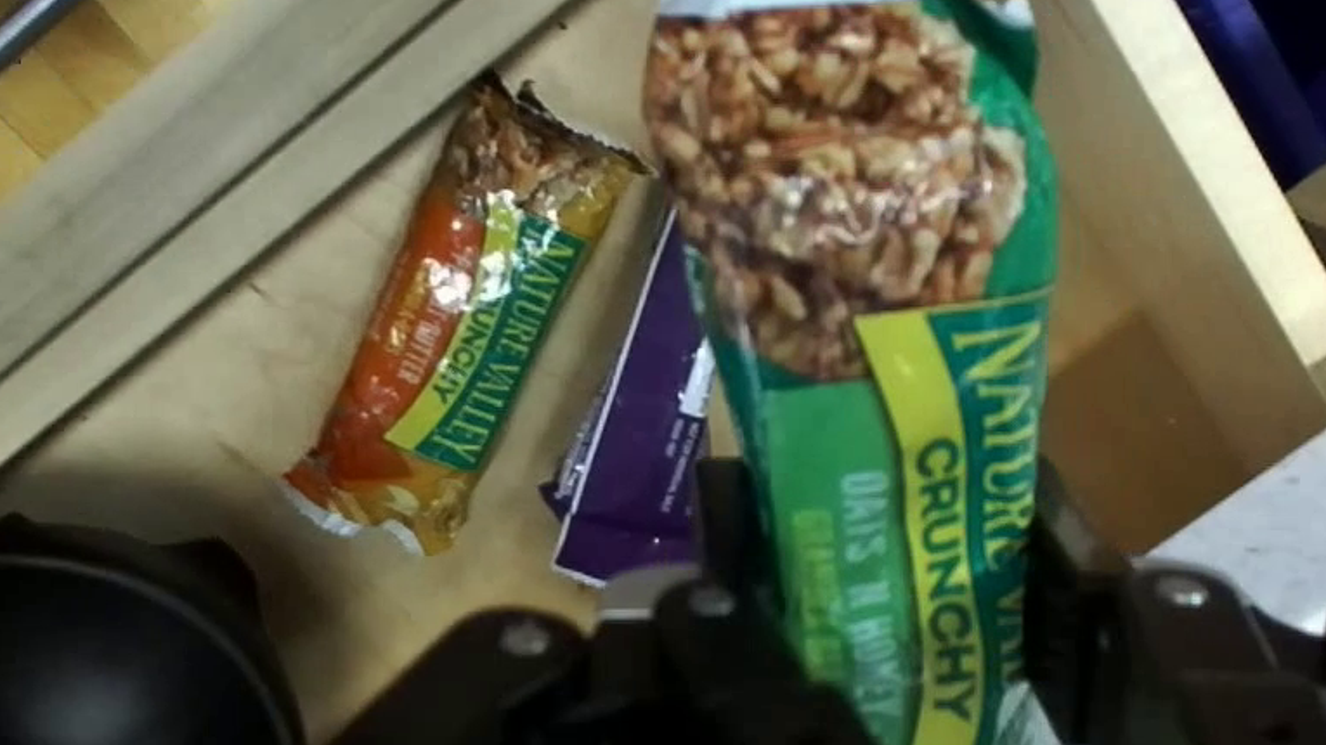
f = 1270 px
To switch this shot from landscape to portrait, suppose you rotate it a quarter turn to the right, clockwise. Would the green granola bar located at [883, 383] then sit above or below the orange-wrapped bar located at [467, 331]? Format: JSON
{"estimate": "below"}
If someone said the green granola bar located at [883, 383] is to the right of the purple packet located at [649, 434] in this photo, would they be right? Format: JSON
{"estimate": "yes"}
